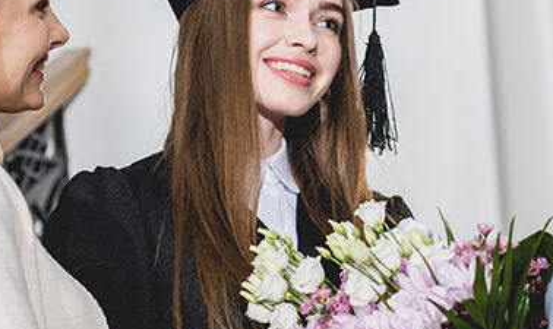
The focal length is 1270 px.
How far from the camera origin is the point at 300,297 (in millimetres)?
2062

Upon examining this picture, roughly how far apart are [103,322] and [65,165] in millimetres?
2224

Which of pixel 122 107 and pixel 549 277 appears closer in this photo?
pixel 549 277

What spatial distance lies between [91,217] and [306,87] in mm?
499

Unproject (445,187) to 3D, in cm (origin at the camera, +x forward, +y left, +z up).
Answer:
(409, -54, -8)

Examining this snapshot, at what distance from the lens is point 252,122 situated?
251 cm

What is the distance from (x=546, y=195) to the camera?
15.9 feet

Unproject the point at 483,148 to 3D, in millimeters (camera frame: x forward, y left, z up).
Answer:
(4086, -661, 51)

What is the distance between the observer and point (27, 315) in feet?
5.27

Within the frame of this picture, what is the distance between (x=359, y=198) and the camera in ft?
8.93

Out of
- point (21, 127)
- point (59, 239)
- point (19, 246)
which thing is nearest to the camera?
point (19, 246)

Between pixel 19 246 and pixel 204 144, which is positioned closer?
pixel 19 246

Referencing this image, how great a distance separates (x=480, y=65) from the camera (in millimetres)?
4112

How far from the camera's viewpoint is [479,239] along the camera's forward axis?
78.1 inches

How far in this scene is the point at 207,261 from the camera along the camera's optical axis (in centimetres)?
235

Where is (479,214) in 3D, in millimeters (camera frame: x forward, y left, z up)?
(4079, -646, -159)

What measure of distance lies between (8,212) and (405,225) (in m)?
0.66

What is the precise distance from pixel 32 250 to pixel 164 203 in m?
0.72

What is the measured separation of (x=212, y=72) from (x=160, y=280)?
0.45 meters

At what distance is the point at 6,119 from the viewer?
358 centimetres

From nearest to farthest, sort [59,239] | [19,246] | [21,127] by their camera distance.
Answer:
[19,246]
[59,239]
[21,127]

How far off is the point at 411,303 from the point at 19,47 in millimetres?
699

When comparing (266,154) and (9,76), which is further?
(266,154)
